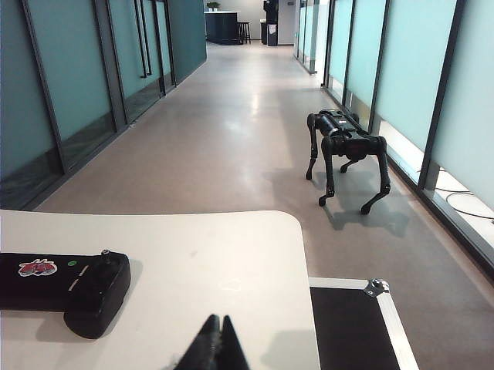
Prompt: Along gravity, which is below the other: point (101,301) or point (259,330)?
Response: It's point (259,330).

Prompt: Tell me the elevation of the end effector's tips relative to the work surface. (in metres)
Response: The tips are 0.241 m up.

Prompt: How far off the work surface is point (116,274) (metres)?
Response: Its height is 0.039 m.

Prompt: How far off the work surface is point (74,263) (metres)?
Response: It's 0.030 m up.

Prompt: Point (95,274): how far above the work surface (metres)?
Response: Its height is 0.044 m.

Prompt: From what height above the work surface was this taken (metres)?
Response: The camera is at 0.317 m.

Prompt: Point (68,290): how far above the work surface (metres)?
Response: Its height is 0.031 m.

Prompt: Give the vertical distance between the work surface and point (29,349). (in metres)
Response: Its height is 0.000 m.

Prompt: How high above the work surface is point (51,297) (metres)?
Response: Its height is 0.029 m.

